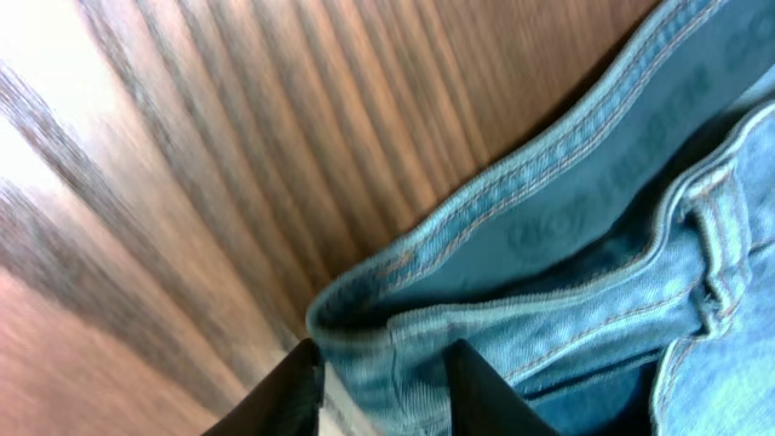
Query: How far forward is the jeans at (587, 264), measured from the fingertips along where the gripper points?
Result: about 2.1 centimetres
